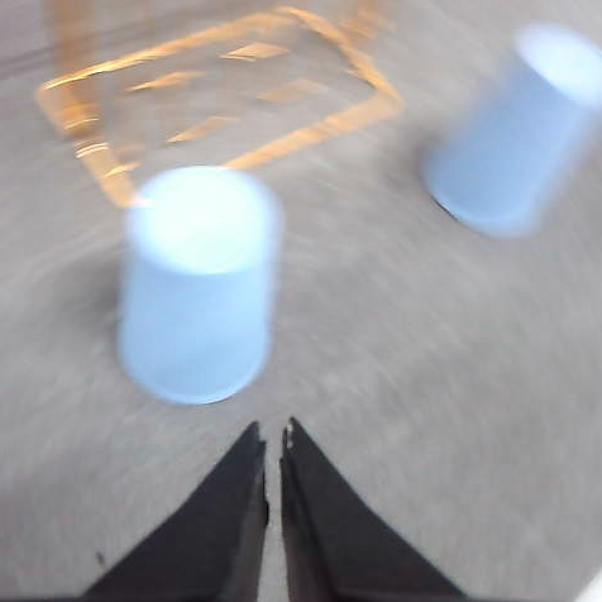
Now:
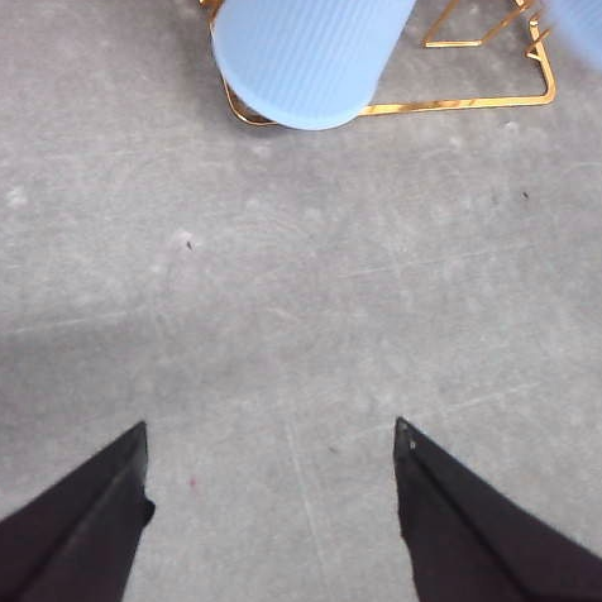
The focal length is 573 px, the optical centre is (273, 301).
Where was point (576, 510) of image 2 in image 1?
[542, 409]
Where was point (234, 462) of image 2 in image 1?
hidden
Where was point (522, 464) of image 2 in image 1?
[477, 388]
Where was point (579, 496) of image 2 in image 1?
[540, 396]
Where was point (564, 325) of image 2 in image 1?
[467, 263]
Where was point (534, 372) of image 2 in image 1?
[456, 310]
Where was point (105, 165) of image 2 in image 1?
[30, 288]
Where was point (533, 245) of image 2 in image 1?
[413, 212]
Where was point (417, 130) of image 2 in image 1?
[280, 163]
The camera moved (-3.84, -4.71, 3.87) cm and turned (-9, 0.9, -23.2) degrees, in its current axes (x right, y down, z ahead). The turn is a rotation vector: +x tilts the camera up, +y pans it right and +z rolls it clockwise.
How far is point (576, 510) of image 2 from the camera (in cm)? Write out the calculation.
Same point in image 1: (542, 409)
Lens distortion: small
Without the rotation = (542, 409) rotated by (9, -0.9, 23.2) degrees = (479, 411)
Parallax in y = 411 - 510 = -99 px
Pixels from centre = 411 - 301 = 110 px
Depth = (focal length · move down - pixels from centre · move ahead) / parallax = (573 · (-4.71) - 110 · 3.87) / (-99) = (-2698.83 - 425.7) / (-99) = -3124.53 / (-99) = 31.6 cm
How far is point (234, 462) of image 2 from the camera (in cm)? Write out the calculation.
Same point in image 1: hidden, so can't triangulate
Depth by eye ≈ 26.5 cm
